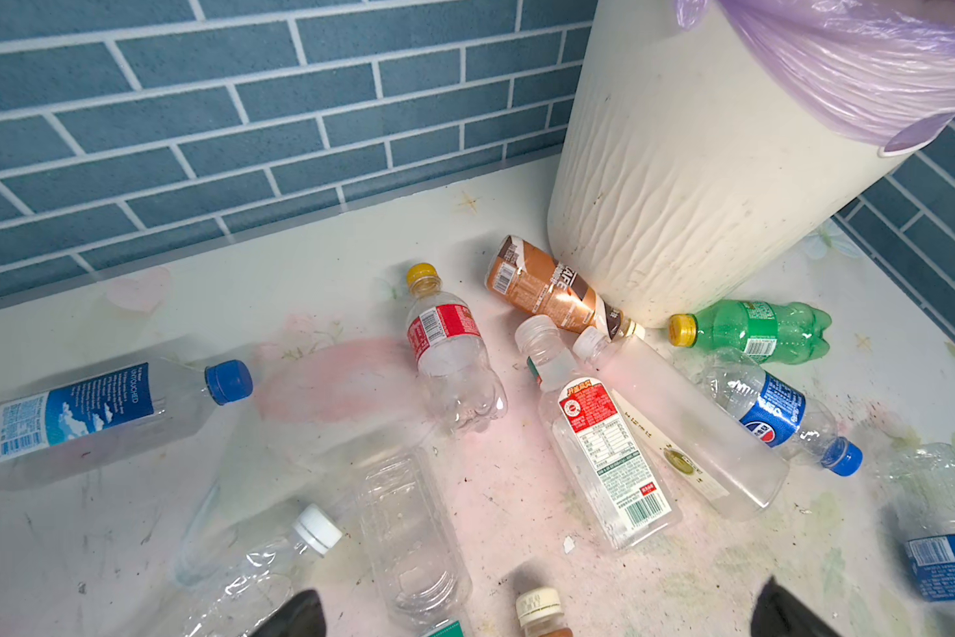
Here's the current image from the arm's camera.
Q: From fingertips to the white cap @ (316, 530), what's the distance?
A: 27.4 centimeters.
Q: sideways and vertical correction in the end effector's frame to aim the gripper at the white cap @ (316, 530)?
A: Left: 15.3 centimeters, then down: 15.5 centimeters.
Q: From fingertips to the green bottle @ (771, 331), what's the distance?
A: 41.8 centimeters.
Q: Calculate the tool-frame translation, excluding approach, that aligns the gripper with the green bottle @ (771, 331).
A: Right: 23.8 centimeters, then down: 8.8 centimeters.
